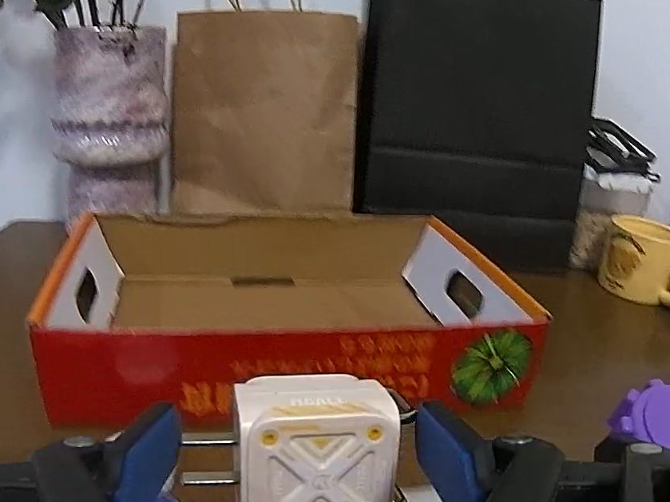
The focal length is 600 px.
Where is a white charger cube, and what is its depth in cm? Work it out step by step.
Position in the image: (319, 440)
Endpoints: (238, 461), (397, 454)
Size in pixels = √((397 - 238)² + (461 - 454)²) = 159 px
Physical size ≈ 3.9 cm
Depth = focal length × physical size / size in pixels = 600 × 3.9 / 159 = 14.7 cm
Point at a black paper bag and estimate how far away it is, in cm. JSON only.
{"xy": [478, 70], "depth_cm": 59.0}
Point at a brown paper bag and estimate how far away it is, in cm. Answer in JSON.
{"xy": [265, 84], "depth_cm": 63.6}
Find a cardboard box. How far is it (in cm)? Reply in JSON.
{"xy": [168, 307], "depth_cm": 51.1}
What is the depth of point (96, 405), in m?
0.340
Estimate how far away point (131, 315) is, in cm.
48.8
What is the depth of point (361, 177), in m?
0.645
